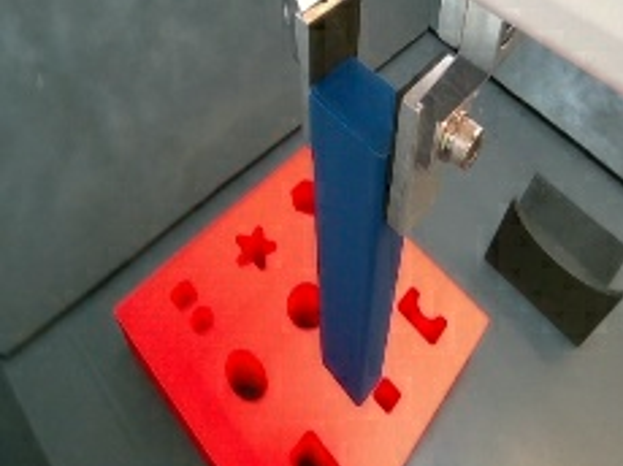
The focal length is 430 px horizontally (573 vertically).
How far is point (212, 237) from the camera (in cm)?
38.4
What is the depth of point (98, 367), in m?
0.368
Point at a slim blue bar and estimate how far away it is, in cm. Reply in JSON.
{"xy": [353, 109], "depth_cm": 13.1}
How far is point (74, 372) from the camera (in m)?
0.363
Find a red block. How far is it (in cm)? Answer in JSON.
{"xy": [228, 329], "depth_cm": 34.6}
